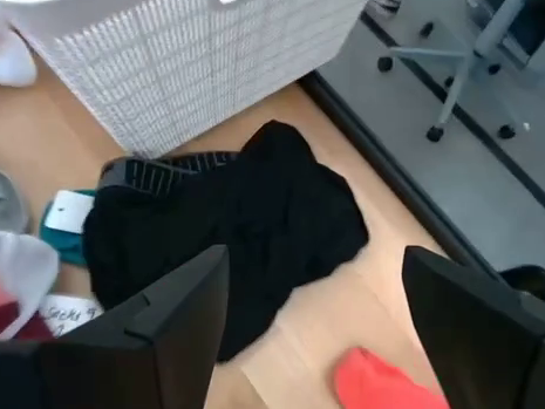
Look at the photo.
Estimate how far from the lens point 375,386 is. Give it in mm.
314 mm
Give me the range from the camera to point 431,113. Give it in mm.
1554 mm
How much farther from the viewer is point 340,101 than point 83,188? Give it in mm.
73 mm
Is point 218,279 in excess of 210 mm from the lens?
No
